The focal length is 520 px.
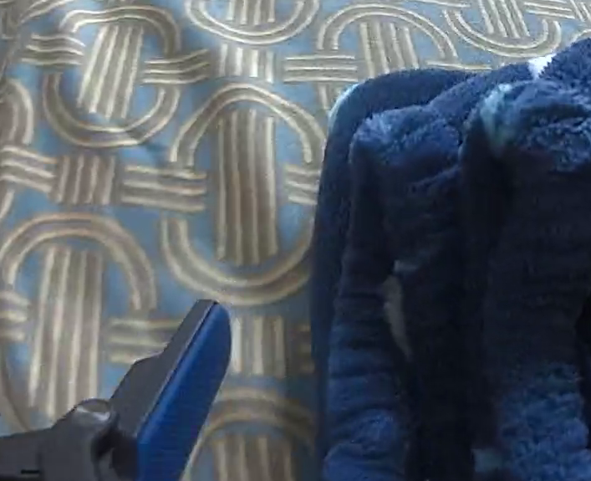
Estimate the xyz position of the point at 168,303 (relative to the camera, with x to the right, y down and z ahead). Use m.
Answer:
(-0.042, 0.021, 0.165)

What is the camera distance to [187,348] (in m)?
0.105

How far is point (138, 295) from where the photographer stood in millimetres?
166

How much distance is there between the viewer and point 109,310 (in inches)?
6.41

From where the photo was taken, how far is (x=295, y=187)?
0.183 metres

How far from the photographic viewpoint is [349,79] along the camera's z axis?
0.206 metres

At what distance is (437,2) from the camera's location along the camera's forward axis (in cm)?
23.0

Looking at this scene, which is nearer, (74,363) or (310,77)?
(74,363)

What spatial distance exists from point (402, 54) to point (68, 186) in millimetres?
150

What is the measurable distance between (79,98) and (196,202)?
0.242 feet

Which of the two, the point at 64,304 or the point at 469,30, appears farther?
the point at 469,30

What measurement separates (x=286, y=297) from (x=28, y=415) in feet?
0.317

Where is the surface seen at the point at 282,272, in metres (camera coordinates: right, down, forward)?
(-0.005, 0.010, 0.170)

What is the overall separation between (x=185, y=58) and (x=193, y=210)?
2.95 inches

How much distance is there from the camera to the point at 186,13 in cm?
22.3

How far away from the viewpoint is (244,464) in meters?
0.142

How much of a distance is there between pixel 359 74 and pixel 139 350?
13.9 centimetres

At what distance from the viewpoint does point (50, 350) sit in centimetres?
15.5

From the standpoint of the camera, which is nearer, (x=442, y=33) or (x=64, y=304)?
(x=64, y=304)

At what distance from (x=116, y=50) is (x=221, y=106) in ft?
0.203

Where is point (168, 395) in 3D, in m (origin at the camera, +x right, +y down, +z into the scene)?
(-0.024, 0.029, 0.092)
